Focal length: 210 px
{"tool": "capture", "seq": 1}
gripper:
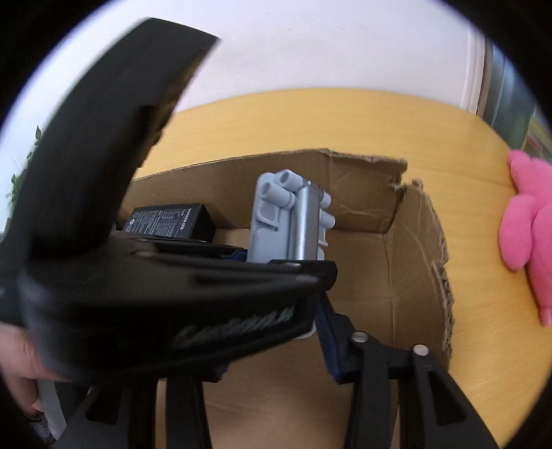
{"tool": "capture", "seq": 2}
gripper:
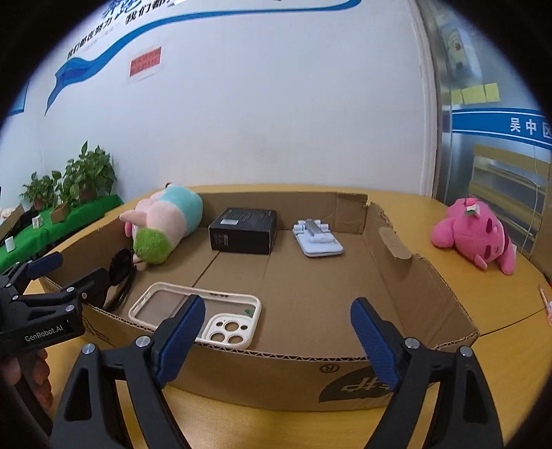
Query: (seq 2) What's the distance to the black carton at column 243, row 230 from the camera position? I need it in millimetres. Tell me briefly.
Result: 325 mm, roughly.
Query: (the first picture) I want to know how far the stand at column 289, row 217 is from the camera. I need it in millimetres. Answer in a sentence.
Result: It's roughly 137 mm from the lens.
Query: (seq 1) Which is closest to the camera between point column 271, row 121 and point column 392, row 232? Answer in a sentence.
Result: Point column 392, row 232 is nearer the lens.
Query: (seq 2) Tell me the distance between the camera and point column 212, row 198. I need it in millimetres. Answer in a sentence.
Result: Its depth is about 423 mm.
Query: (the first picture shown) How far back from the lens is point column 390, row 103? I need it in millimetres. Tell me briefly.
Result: Maybe 396 mm.
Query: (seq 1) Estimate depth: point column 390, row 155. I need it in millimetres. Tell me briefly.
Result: Roughly 274 mm.
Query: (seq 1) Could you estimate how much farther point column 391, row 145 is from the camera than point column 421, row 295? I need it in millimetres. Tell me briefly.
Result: Looks like 171 mm.
